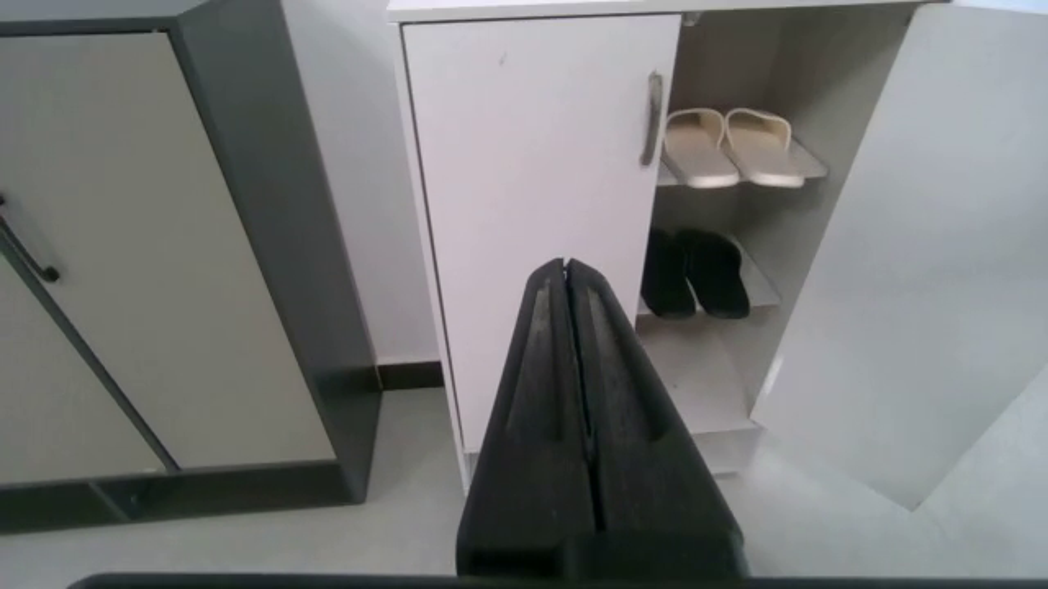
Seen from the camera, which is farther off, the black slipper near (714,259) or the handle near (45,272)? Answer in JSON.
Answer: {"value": "black slipper"}
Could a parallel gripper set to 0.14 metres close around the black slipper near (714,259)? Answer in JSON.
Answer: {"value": true}
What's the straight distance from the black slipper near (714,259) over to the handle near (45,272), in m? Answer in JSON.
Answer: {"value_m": 0.810}
